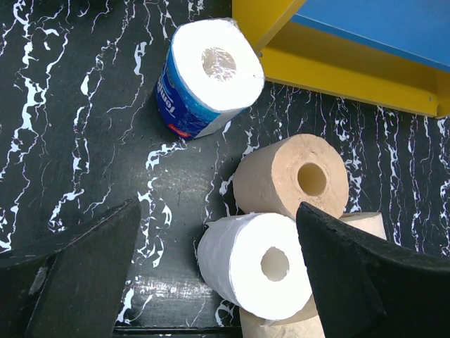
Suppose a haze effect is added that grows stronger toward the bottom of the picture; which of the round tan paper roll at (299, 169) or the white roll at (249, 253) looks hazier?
the white roll
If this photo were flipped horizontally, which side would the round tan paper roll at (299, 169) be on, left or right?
left
